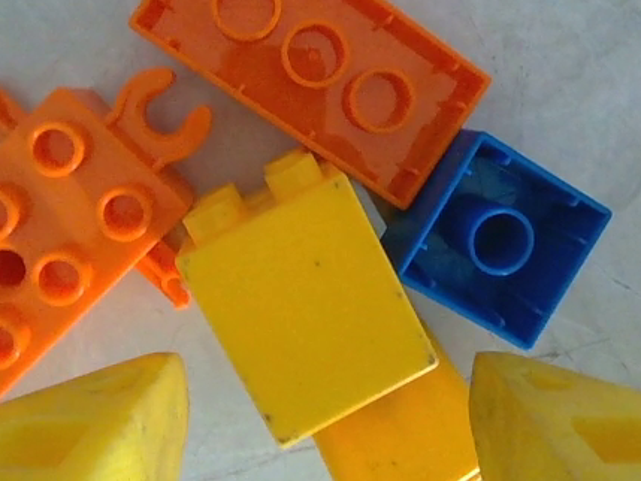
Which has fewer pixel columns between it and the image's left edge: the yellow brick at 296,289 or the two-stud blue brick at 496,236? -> The yellow brick.
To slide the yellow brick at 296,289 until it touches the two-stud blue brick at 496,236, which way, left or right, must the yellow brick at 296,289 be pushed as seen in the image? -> Right.
